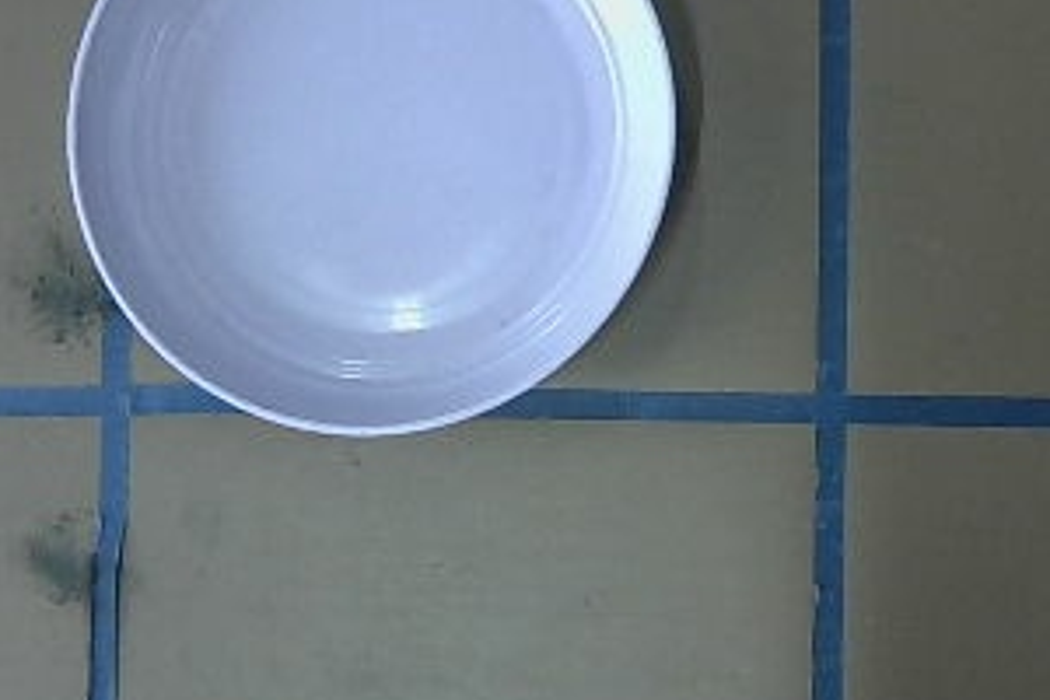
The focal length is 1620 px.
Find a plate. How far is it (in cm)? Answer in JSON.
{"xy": [372, 113], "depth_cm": 52.9}
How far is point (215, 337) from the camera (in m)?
0.514
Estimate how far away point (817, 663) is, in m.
0.514
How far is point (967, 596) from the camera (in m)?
0.512
